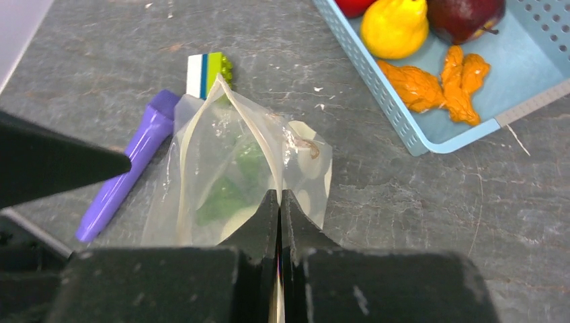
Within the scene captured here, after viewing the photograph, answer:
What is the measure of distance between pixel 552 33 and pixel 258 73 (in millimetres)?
341

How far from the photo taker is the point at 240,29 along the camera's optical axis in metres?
0.42

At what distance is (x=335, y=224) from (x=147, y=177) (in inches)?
10.54

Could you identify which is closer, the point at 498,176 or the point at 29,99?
the point at 498,176

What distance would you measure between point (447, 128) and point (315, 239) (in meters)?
0.32

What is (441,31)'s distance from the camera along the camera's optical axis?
0.33m

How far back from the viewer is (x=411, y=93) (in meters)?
0.33

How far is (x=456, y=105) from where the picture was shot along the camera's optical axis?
0.33m

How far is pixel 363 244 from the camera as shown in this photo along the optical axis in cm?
34.2

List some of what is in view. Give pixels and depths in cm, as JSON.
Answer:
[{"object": "blue basket", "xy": [403, 114], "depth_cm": 27.8}, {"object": "maroon ball", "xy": [464, 13], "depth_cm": 30.2}, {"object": "yellow pepper", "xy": [393, 25], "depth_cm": 31.2}]

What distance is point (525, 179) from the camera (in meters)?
0.32

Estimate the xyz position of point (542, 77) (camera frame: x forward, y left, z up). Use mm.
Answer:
(331, -297, 97)

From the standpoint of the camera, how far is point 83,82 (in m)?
0.46

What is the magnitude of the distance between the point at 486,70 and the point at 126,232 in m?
0.50

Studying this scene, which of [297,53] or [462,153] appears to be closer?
[462,153]

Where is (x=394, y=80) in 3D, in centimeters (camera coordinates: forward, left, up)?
(33.8, -12.9, 9.6)

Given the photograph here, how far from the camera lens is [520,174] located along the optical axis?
1.059ft

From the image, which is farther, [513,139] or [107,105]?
[107,105]
